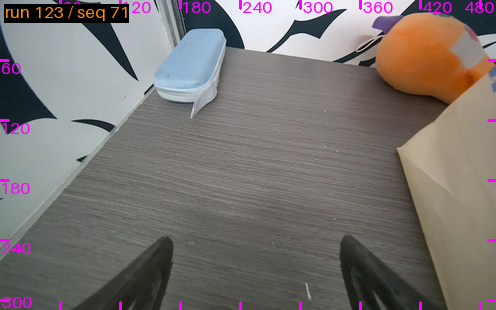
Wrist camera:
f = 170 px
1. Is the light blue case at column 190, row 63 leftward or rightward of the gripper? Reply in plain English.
To line up with the light blue case at column 190, row 63, the gripper must shift left.
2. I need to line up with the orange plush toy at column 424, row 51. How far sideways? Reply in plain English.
Measured sideways from the fingers, the position of the orange plush toy at column 424, row 51 is 232 millimeters to the right.
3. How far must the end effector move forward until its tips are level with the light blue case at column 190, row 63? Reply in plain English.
To be level with the light blue case at column 190, row 63, the gripper must still advance 220 millimeters.
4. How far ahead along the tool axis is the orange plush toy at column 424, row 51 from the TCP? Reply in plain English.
To be level with the orange plush toy at column 424, row 51, the gripper must still advance 202 millimeters.
